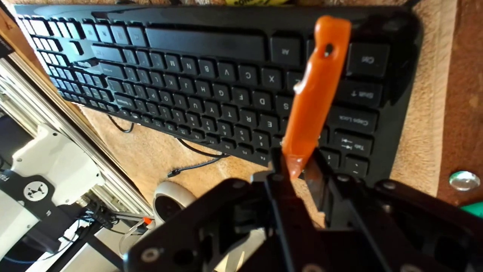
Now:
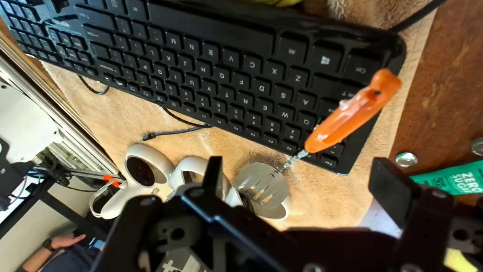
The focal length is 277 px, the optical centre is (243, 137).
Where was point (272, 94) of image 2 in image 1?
[275, 107]
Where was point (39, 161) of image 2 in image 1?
[85, 203]
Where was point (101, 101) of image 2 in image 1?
[129, 139]
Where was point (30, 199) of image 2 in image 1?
[78, 242]
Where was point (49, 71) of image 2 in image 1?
[86, 114]
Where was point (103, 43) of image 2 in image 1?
[117, 78]
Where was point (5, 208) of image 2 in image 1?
[55, 251]
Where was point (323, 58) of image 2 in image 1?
hidden
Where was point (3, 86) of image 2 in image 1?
[54, 133]
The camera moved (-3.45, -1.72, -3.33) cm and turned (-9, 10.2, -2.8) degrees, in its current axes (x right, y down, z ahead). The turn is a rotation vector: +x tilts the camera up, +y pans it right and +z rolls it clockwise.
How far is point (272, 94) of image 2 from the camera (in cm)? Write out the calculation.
Same point in image 1: (275, 107)
Lens distortion: small
Without the rotation = (275, 107) rotated by (9, -10.2, 2.8) degrees = (228, 62)
Parallax in x = 228 - 272 = -44 px
Pixels from centre = 228 - 243 = -15 px
Depth = (focal length * move right - pixels from centre * move ahead) / parallax = (277 * (-3.45) - (-15) * (-3.33)) / (-44) = (-955.65 - 49.95) / (-44) = -1005.6 / (-44) = 22.9 cm
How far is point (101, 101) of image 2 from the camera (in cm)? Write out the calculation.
Same point in image 1: (129, 139)
Lens distortion: small
Without the rotation = (129, 139) rotated by (9, -10.2, 2.8) degrees = (65, 86)
Parallax in x = 65 - 101 = -36 px
Pixels from centre = 65 - 243 = -178 px
Depth = (focal length * move right - pixels from centre * move ahead) / parallax = (277 * (-3.45) - (-178) * (-3.33)) / (-36) = (-955.65 - 592.74) / (-36) = -1548.39 / (-36) = 43.0 cm
